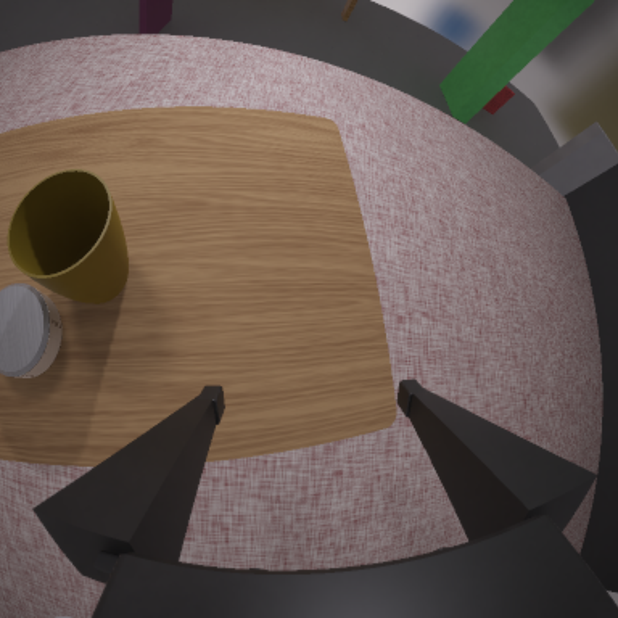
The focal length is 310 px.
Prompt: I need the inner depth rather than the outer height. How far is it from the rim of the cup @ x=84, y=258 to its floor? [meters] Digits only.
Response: 0.100

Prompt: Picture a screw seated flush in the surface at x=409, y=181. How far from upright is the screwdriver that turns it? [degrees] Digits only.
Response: 0

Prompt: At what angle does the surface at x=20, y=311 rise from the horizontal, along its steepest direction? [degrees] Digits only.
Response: 0

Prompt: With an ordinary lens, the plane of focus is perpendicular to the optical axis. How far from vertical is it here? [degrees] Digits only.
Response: 66

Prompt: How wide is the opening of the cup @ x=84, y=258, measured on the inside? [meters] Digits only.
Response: 0.080

